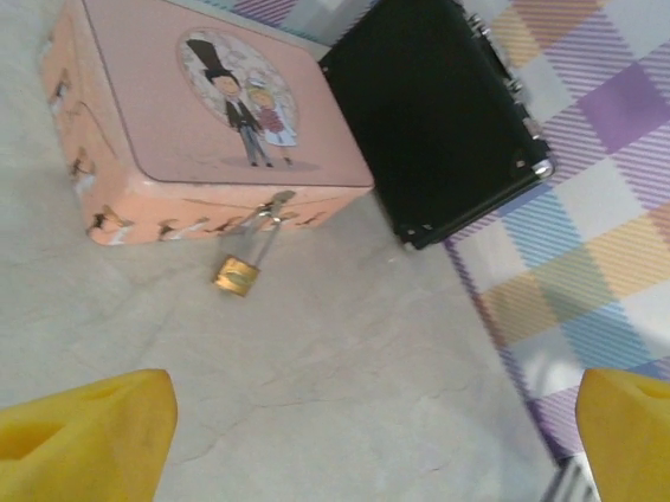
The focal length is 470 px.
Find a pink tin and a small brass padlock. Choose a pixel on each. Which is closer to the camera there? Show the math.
Pink tin: pixel (179, 111), depth ~ 32.4 cm
Small brass padlock: pixel (238, 275), depth ~ 37.4 cm
Comparison: 32.4 < 37.4
Closer to the camera: pink tin
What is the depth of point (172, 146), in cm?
30.5
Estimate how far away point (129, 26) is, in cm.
32.9
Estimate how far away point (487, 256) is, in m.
0.728
